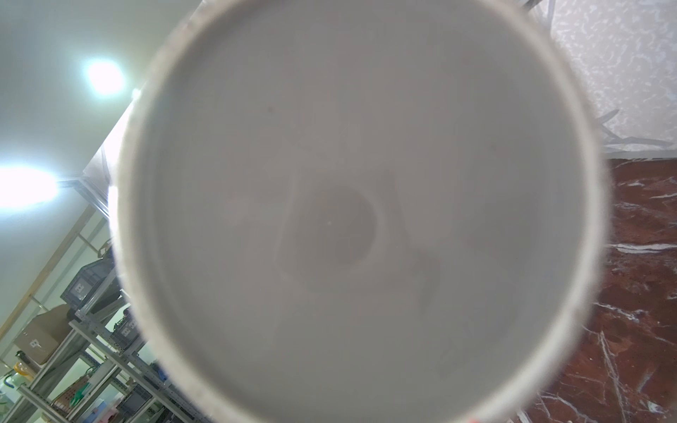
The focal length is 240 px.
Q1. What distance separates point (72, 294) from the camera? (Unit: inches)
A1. 80.1

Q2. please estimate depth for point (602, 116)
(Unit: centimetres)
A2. 51.6

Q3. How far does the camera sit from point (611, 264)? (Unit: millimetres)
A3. 380

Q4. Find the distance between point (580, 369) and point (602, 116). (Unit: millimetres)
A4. 506

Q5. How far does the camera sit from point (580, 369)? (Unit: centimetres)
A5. 32.1

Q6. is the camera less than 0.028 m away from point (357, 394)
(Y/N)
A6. N

